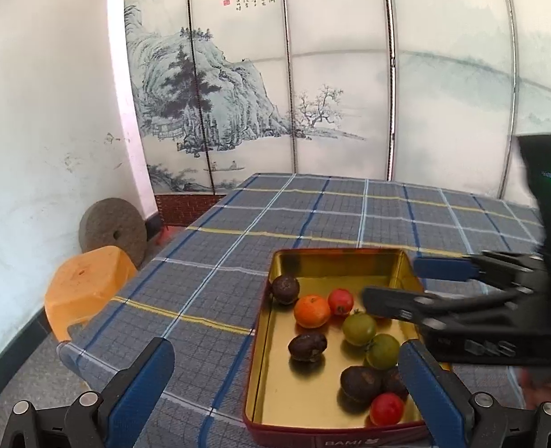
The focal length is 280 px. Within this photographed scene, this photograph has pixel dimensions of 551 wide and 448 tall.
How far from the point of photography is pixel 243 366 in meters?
0.261

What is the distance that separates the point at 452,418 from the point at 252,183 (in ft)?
2.437

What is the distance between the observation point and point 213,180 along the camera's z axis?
1.557 meters

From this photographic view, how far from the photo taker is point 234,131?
1379mm

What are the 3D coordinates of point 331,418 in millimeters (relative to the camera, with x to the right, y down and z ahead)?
(50, 171, 199)

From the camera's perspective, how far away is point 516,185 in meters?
0.797

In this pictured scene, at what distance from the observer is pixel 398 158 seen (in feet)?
3.219

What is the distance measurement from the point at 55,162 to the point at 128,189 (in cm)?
57.7

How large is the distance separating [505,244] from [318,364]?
1.501ft

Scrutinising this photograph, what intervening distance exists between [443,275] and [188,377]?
0.872 feet

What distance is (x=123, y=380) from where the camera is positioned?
0.231ft

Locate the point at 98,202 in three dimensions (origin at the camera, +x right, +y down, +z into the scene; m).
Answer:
(-1.031, -0.157, 1.383)

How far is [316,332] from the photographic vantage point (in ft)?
0.964

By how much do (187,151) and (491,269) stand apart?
5.199 ft

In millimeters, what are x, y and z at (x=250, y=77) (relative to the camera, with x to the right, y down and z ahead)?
(-125, -714, 1211)

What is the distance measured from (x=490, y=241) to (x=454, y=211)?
136 mm

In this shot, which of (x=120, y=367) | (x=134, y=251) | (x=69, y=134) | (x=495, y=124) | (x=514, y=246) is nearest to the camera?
(x=120, y=367)

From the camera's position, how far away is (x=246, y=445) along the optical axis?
18.1 cm

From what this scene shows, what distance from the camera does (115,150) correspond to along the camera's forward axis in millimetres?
1505

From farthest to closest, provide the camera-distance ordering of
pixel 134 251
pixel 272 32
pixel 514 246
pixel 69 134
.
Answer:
pixel 134 251 → pixel 69 134 → pixel 272 32 → pixel 514 246

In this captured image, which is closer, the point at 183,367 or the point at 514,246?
the point at 183,367

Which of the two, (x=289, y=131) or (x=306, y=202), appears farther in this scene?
(x=289, y=131)

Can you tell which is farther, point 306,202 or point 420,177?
point 420,177
